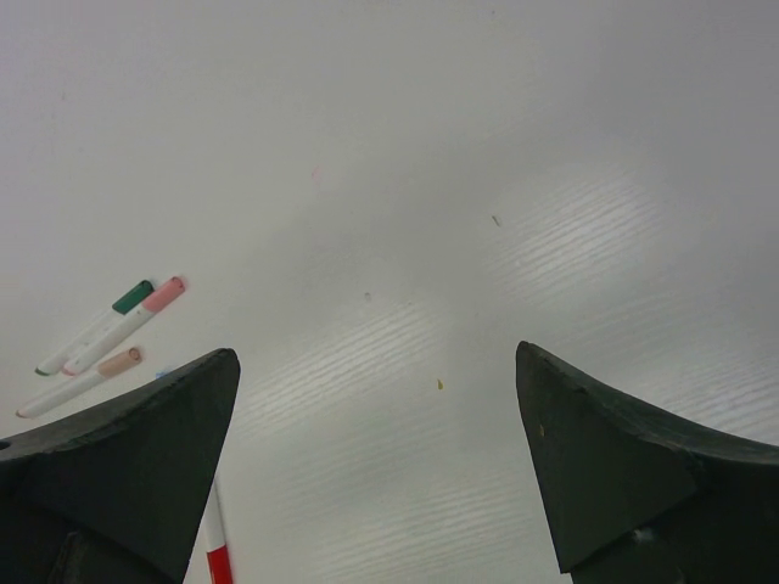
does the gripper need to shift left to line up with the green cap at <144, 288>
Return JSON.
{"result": true}

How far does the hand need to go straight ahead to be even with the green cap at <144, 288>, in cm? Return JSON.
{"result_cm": 14.6}

